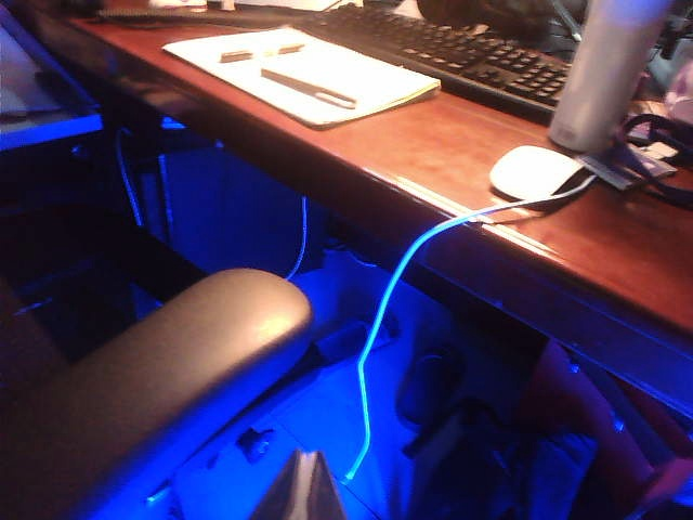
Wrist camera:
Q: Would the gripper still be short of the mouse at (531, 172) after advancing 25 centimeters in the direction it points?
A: yes
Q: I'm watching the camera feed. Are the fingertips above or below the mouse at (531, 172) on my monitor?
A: below
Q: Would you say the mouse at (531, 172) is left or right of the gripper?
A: right
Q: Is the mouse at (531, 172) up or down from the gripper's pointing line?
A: down
